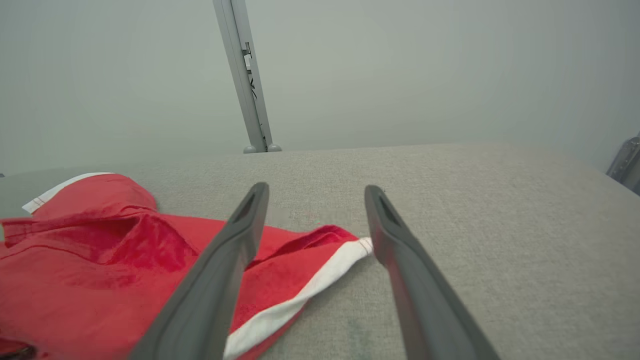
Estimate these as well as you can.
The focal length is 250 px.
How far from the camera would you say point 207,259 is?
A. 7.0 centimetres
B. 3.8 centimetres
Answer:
A
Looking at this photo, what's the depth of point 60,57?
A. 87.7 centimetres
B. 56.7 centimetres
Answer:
B
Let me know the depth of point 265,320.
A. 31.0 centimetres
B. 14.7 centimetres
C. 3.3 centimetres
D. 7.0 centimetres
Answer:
B
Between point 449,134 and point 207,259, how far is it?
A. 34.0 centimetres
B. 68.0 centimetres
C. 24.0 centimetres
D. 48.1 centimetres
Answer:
B
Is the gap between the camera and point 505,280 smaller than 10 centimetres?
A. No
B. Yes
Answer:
A
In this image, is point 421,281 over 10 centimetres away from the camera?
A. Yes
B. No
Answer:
B
